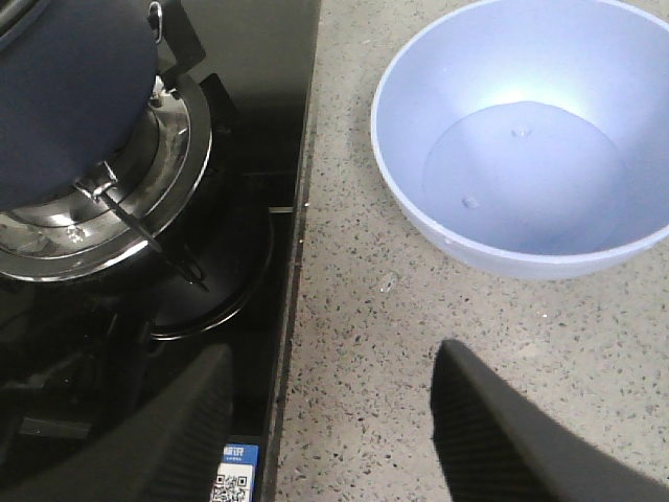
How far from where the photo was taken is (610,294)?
25.7 cm

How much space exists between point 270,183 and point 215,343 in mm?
103

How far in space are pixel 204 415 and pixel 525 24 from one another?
0.838ft

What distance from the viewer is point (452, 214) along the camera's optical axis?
282mm

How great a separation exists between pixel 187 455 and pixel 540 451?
53 millimetres

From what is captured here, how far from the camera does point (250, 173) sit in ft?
1.07

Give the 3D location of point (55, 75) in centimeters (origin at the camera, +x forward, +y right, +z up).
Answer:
(22.1, -12.1, 7.0)

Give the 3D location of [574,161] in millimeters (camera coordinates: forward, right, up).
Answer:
(281, 128, 43)

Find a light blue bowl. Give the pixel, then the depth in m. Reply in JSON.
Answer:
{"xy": [522, 136], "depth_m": 0.294}

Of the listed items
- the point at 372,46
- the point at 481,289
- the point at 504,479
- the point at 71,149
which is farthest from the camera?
the point at 372,46

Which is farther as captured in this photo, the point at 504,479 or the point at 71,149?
the point at 71,149

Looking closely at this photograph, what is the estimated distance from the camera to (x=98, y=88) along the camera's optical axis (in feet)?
0.80

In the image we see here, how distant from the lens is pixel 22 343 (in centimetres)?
29.7

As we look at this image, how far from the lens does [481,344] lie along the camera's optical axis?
0.26 m

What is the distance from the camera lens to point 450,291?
0.892ft

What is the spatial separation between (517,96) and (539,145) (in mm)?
32

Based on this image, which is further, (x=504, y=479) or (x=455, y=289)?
(x=455, y=289)

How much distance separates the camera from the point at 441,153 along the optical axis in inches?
11.63
